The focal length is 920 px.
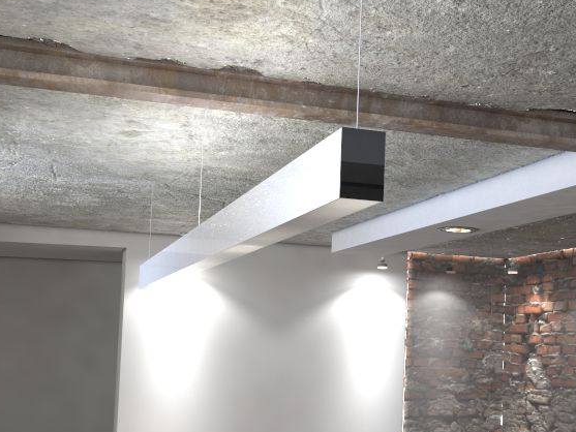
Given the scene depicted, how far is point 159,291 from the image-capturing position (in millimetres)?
6750

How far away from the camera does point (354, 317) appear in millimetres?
7097

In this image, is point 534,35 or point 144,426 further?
point 144,426

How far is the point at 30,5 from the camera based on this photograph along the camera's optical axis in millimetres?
2206

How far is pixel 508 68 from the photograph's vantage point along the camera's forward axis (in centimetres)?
244

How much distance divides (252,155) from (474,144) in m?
0.93

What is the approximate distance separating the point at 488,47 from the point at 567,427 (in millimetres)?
3136

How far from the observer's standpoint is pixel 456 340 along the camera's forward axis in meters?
6.25

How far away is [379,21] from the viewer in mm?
2154

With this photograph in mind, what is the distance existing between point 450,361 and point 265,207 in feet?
15.3

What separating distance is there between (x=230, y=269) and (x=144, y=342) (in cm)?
82

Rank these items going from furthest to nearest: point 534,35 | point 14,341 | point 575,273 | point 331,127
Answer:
1. point 14,341
2. point 575,273
3. point 331,127
4. point 534,35

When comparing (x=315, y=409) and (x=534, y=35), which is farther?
(x=315, y=409)

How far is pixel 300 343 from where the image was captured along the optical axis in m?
6.97

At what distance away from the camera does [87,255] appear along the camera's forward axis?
7528 mm

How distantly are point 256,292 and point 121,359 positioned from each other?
43.1 inches

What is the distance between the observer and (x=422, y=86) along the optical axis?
104 inches

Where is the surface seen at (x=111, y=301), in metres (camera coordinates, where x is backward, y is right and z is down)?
(-8.00, -1.51, 0.74)

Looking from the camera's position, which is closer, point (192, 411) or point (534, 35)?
point (534, 35)

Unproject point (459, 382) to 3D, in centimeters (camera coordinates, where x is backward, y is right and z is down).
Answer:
(-614, 117, 114)

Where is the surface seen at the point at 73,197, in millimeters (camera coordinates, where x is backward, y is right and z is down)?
(-5185, -1169, -94)

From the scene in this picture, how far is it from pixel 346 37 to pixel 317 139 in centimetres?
114

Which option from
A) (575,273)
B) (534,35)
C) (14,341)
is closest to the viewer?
(534,35)
